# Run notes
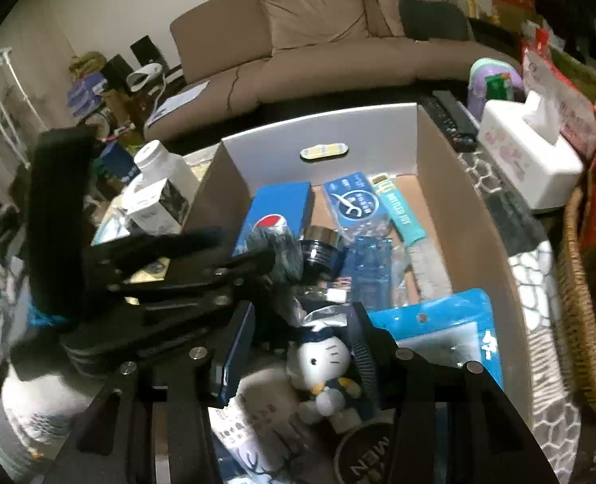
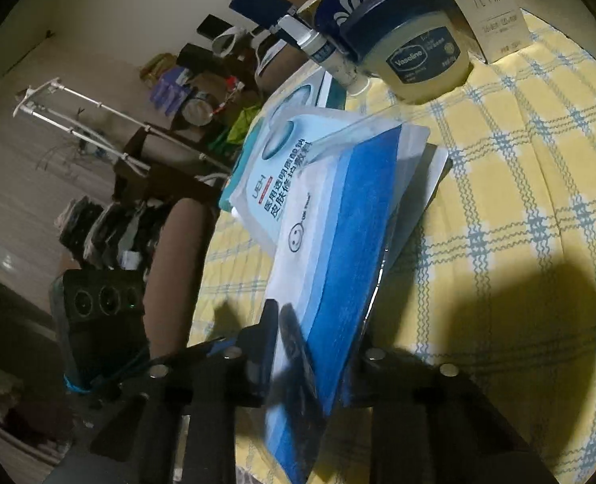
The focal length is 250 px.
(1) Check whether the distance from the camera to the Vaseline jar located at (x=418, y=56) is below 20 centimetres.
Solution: yes
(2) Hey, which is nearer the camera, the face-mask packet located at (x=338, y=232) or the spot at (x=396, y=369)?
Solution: the spot at (x=396, y=369)
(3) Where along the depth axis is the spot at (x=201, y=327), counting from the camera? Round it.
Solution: 28 centimetres
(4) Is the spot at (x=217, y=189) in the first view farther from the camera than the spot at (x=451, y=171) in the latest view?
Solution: yes
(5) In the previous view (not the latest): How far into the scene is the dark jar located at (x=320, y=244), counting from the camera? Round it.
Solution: 24 centimetres
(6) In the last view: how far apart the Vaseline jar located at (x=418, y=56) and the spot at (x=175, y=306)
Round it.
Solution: 79 centimetres
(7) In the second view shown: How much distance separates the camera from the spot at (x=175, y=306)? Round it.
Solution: 67 centimetres
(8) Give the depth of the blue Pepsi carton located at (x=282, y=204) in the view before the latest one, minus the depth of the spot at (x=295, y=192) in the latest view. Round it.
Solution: 16 centimetres
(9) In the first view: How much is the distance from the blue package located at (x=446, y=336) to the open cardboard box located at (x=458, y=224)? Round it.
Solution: 11 centimetres
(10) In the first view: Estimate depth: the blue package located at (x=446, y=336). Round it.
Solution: 14 centimetres
